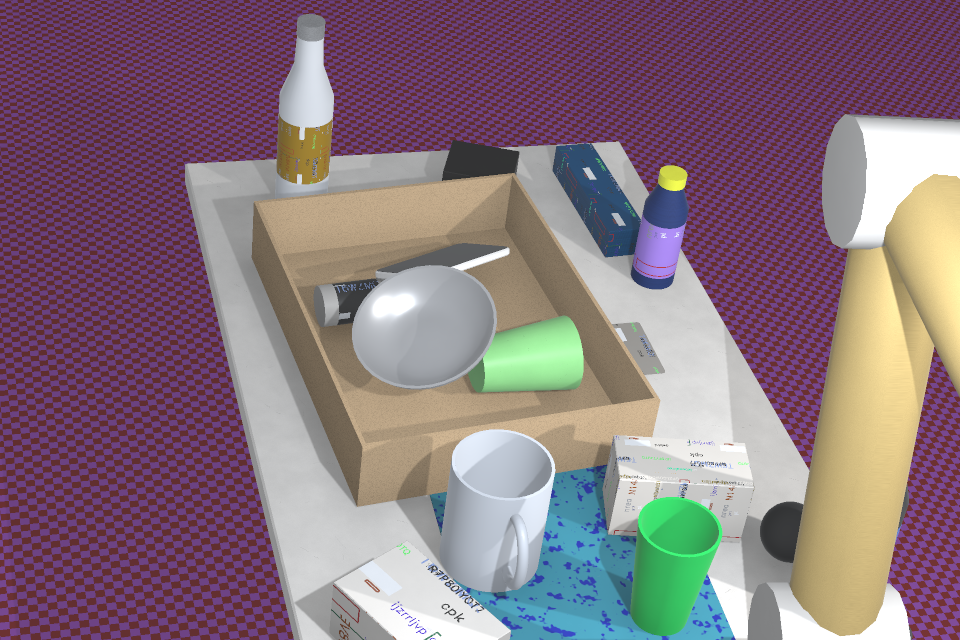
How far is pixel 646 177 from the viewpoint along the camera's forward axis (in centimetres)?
331.9

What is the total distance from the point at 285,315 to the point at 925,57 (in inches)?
91.99

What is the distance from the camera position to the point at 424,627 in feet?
4.87

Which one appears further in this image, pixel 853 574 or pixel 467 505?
pixel 467 505

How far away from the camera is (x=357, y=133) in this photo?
3.33m

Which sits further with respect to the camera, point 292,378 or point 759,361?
point 759,361

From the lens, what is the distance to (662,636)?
1590 millimetres

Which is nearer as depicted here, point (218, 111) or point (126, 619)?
point (126, 619)

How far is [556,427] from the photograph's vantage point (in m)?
1.70

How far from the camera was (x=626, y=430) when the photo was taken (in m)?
1.74

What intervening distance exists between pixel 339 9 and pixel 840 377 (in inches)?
99.47

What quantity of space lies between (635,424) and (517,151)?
482 mm

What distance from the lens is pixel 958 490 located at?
107.17 inches

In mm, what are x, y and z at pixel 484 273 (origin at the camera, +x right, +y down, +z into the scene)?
(5, -51, 1984)

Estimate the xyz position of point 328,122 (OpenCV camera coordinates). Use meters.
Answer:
(-0.168, -0.219, 1.987)

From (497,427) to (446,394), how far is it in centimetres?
14.9

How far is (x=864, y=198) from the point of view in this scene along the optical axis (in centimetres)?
123.6
